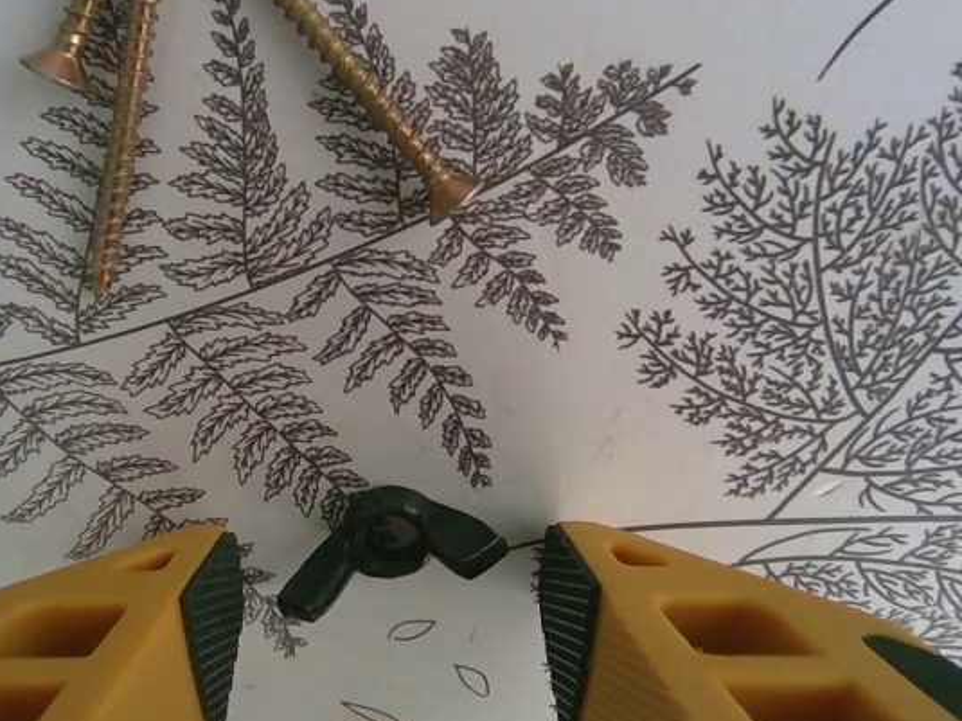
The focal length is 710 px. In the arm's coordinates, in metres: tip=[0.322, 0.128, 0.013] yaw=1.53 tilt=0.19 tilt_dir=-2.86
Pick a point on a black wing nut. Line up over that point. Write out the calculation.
Black wing nut: at (391, 547)
Going straight down, the gripper lands at: (392, 558)
Gap right in the picture ≈ -0.001 m
Gap up in the picture ≈ 0.003 m
Picture right, in the arm's axes = (cos(yaw), sin(yaw)) = (cos(1.53), sin(1.53)) = (0.041, 0.999)
Picture up, in the arm's axes = (-sin(yaw), cos(yaw)) = (-0.999, 0.041)
Move = gap right × picture right + gap up × picture up = -0.001 × (0.041, 0.999) + 0.003 × (-0.999, 0.041) = (-0.003, -0.001) m
New position = tip + move = (0.322, 0.128) + (-0.003, -0.001) = (0.319, 0.127) m
Distance to move = √((-0.003)² + (-0.001)²) = 0.003 m
Lined up to begin with (within 0.02 m)? 0.003 < 0.02, so yes
